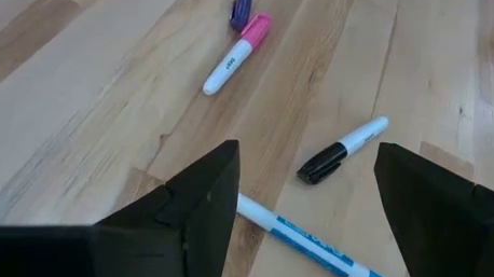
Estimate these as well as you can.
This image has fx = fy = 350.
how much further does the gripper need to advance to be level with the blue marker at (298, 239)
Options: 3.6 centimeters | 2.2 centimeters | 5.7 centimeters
5.7 centimeters
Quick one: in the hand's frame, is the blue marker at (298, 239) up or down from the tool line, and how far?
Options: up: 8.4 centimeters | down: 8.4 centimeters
down: 8.4 centimeters
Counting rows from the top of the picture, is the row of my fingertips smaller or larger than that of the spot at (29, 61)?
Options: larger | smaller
larger
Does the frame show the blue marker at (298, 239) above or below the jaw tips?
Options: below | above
below
